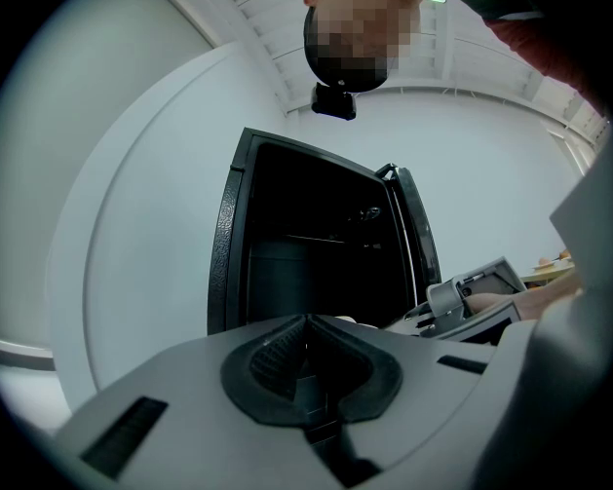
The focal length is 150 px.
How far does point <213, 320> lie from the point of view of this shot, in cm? 14.4 cm
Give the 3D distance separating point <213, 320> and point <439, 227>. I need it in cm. 116.8 cm
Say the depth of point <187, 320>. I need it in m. 0.381 m
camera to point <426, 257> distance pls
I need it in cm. 26.7 cm
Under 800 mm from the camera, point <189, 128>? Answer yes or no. Yes
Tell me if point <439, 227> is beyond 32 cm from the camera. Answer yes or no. Yes
